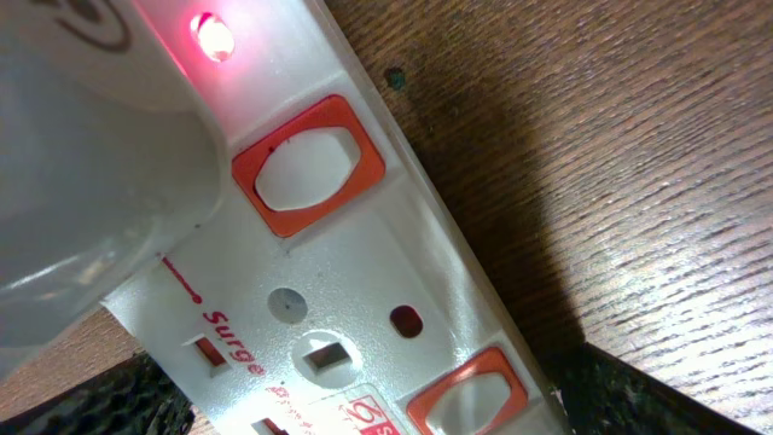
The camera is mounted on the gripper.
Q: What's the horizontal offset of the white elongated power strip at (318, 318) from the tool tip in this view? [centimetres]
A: left by 1.1 centimeters
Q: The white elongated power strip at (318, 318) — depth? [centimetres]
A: 7.0 centimeters
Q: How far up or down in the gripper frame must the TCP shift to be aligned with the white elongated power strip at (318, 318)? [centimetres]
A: up by 2.6 centimeters
